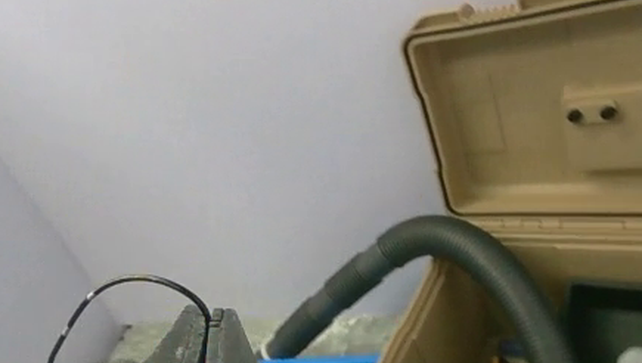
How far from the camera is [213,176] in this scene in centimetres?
89.5

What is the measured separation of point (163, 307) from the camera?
43.52 inches

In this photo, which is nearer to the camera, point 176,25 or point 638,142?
point 638,142

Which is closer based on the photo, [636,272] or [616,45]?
[616,45]

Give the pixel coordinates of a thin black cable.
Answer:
[140, 278]

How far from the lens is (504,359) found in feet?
2.58

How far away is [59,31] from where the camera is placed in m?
0.82

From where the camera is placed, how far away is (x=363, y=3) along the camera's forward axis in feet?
2.28

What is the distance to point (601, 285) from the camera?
690mm

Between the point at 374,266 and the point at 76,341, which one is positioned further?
the point at 76,341

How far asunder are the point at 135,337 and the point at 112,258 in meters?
0.16

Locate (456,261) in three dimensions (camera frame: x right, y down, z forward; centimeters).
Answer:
(14.0, 8.6, 69.4)

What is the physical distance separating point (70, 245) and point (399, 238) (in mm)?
637

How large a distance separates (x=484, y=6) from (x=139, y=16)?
15.65 inches

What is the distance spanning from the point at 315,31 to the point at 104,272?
0.63m

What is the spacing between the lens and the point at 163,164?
91.0 centimetres

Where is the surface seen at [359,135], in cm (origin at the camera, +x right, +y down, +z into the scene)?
(4.3, -5.4, 78.9)

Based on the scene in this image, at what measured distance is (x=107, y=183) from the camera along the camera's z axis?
96.5 centimetres
